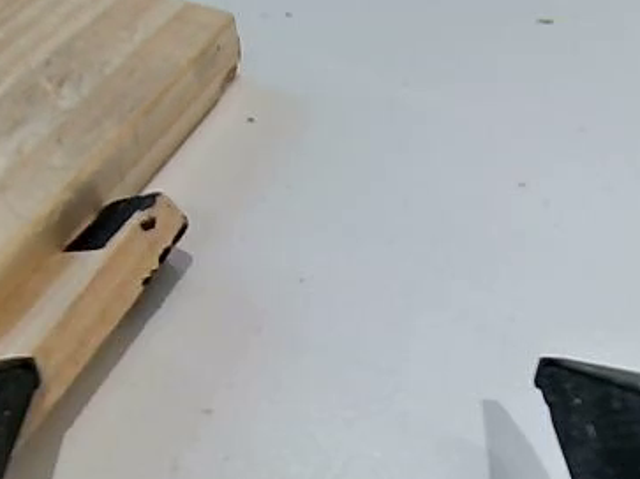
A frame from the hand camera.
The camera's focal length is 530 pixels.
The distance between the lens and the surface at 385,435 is 0.104 metres.
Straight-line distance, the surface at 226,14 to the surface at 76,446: 0.124 metres.
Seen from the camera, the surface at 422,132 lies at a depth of 0.162 metres.
